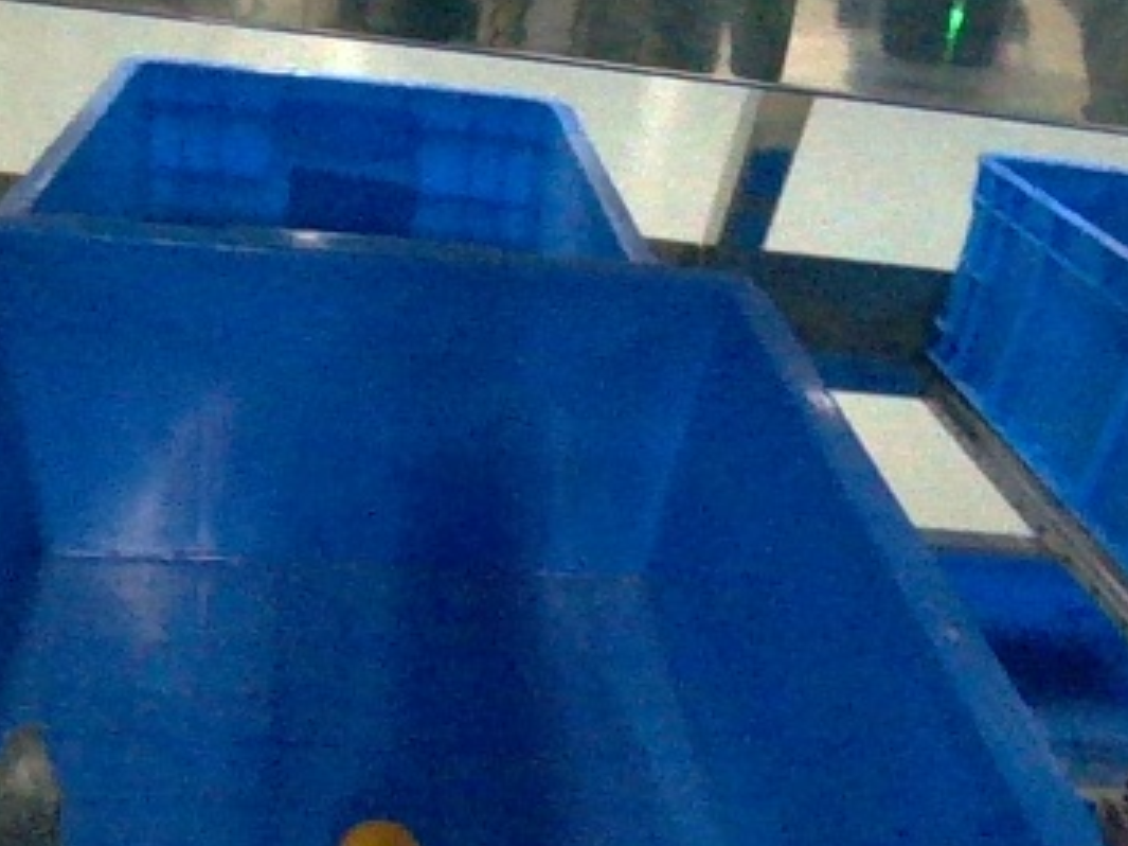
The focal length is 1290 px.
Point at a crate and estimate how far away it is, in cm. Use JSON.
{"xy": [198, 144], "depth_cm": 90.5}
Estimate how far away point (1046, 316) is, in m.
0.844
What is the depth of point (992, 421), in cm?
93.2
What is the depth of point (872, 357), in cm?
103.2
